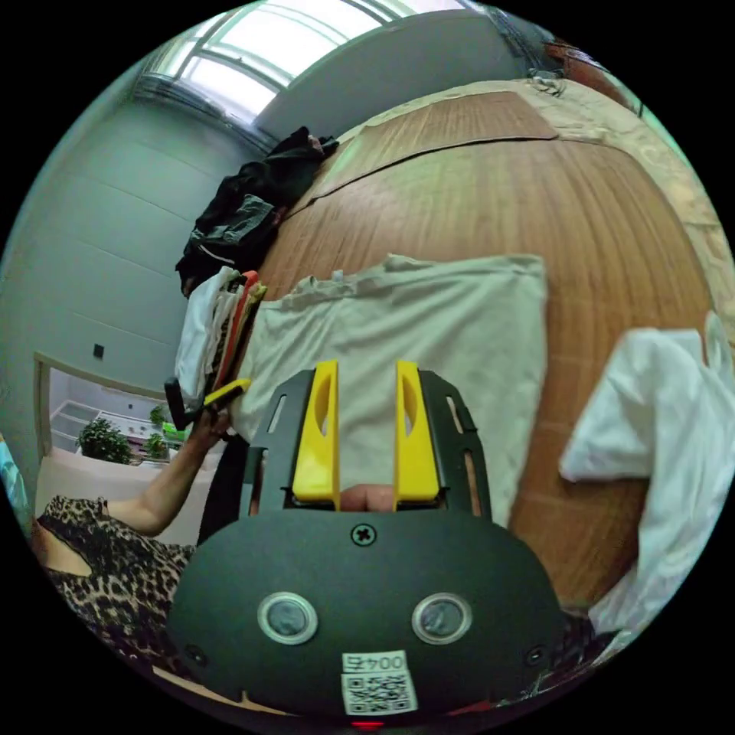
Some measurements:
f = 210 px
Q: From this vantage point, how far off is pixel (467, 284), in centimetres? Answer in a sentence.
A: In this image, the depth of pixel (467, 284) is roughly 23.6 centimetres.
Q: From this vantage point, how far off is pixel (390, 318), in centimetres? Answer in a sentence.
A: In this image, the depth of pixel (390, 318) is roughly 30.6 centimetres.
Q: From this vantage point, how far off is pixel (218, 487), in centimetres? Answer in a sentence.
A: In this image, the depth of pixel (218, 487) is roughly 44.3 centimetres.
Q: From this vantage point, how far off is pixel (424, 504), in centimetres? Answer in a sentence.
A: In this image, the depth of pixel (424, 504) is roughly 6.0 centimetres.
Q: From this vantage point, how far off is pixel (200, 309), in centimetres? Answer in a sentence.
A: In this image, the depth of pixel (200, 309) is roughly 56.9 centimetres.
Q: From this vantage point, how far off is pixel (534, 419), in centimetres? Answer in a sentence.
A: In this image, the depth of pixel (534, 419) is roughly 17.1 centimetres.
